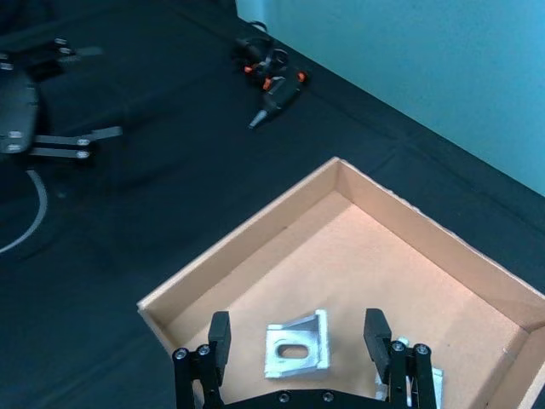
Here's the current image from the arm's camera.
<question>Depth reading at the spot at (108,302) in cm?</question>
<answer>About 26.6 cm</answer>
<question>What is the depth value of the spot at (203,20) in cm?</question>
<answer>About 55.4 cm</answer>
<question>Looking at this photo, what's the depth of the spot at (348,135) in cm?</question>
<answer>About 37.7 cm</answer>
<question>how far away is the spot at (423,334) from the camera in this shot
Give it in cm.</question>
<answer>About 24.3 cm</answer>
